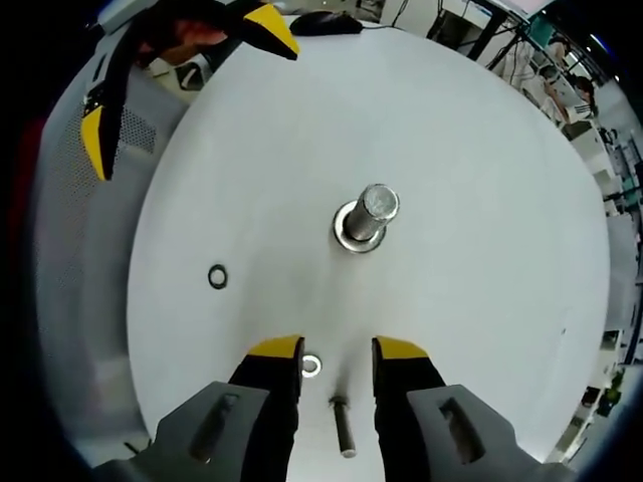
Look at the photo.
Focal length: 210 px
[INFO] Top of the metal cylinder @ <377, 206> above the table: 6.6 cm.
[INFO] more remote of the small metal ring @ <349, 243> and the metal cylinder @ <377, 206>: The small metal ring.
